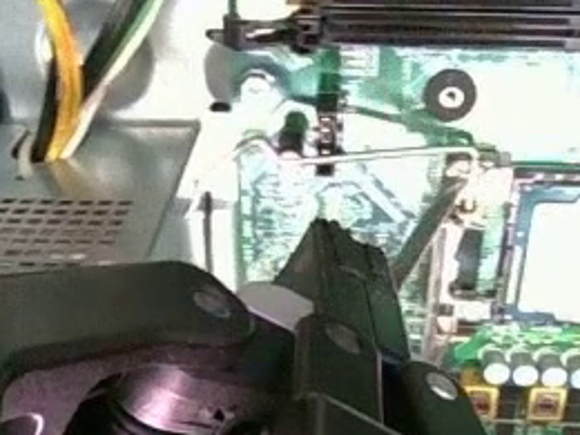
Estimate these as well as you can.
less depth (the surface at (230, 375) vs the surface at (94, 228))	surface at (230, 375)
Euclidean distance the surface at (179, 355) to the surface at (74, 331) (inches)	0.6
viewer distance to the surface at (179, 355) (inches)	4.1
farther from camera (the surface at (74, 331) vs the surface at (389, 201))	surface at (389, 201)
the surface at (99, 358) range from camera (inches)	3.7
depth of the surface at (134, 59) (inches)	8.4
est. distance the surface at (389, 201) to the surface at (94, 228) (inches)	2.9
